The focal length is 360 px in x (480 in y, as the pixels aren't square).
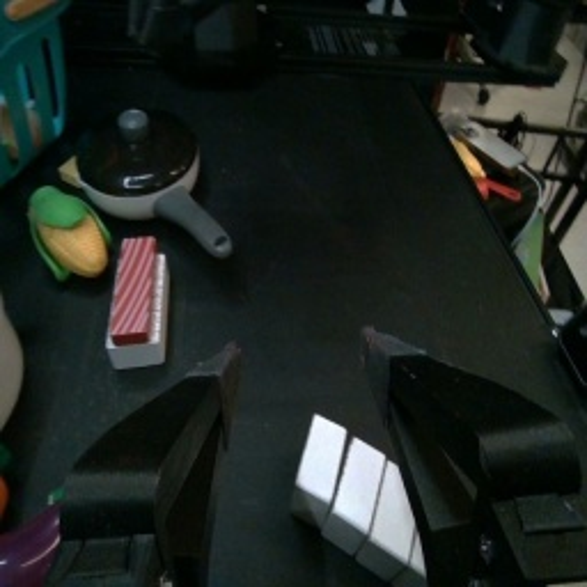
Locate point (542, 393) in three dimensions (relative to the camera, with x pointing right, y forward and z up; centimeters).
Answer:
(19.8, 28.4, -5.8)

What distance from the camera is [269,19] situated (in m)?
0.54

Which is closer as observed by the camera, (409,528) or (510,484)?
(510,484)

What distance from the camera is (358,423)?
0.841 ft

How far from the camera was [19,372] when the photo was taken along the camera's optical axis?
0.772ft

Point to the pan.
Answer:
(134,161)

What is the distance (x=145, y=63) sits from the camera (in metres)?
0.47

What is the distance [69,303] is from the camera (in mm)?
282

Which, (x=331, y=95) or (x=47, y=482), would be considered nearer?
(x=47, y=482)

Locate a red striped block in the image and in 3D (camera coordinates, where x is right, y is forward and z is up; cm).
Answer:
(136,303), at (-11.0, 24.9, -0.4)

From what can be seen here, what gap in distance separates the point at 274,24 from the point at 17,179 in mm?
382

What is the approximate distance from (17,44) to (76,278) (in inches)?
6.40

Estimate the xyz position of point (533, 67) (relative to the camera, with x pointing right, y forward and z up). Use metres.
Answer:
(0.374, 0.559, 0.270)

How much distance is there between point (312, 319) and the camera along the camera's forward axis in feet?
0.98

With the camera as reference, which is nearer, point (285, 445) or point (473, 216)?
point (285, 445)

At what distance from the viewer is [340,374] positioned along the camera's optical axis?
0.27 meters

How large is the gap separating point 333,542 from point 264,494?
1.85 inches

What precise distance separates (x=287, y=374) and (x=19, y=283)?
8.84 inches

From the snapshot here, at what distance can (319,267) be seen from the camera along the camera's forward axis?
1.075 feet
